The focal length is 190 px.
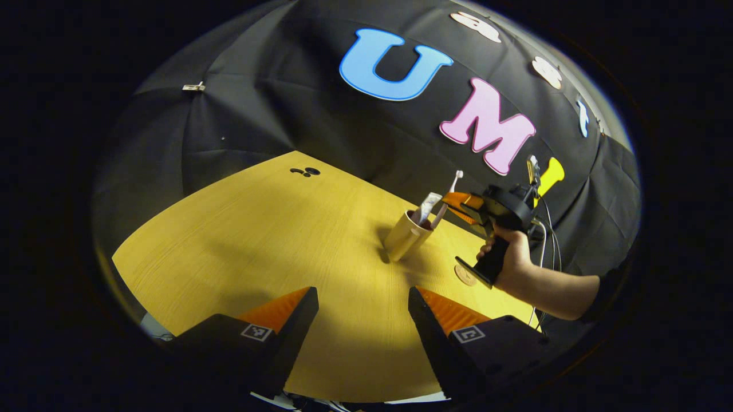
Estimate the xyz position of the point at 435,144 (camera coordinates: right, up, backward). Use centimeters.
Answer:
(23.8, 26.3, -55.6)

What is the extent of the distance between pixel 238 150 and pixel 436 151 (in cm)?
71.4

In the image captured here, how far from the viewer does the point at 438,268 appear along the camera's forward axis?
1.373 feet

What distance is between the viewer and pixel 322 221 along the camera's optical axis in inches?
15.17

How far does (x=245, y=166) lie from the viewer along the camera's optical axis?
0.563 meters

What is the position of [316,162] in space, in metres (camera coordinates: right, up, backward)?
(-0.185, 0.215, -0.651)

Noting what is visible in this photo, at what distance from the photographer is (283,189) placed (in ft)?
1.361

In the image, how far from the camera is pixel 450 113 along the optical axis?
473mm

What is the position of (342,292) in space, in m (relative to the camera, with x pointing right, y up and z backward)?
(-0.036, -0.140, -0.256)

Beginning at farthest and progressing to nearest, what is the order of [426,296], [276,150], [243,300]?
1. [276,150]
2. [243,300]
3. [426,296]

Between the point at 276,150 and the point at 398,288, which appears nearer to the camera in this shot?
the point at 398,288

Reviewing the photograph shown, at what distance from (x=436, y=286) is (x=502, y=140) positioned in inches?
23.99

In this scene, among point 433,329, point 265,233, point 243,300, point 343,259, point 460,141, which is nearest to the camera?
point 433,329

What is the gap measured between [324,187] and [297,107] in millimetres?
358

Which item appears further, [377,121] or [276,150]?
[276,150]

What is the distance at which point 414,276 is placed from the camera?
1.171 ft

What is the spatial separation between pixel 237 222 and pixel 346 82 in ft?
1.804

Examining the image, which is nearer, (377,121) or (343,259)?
(343,259)

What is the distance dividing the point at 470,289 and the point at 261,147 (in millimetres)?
858

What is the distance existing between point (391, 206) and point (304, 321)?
538 millimetres

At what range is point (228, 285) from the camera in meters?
0.174

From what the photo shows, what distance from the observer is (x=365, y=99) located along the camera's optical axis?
0.487 meters

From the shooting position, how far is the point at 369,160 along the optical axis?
0.642 meters
